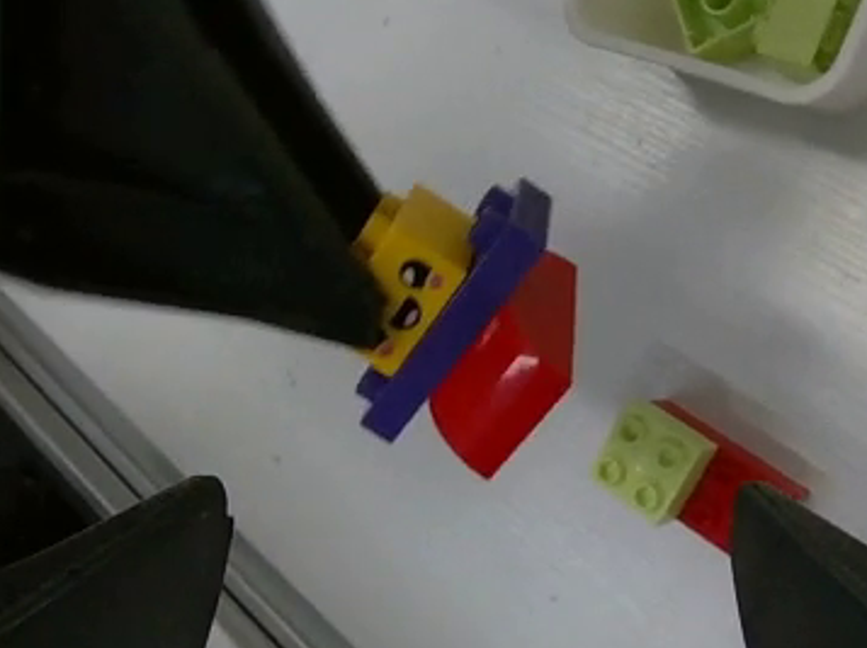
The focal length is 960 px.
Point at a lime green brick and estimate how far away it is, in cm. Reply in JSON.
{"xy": [654, 457], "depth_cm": 32.4}
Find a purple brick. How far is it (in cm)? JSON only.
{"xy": [508, 236], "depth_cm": 20.0}
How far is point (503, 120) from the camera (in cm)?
39.8
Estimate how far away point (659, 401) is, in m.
0.36
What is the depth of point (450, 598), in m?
0.41
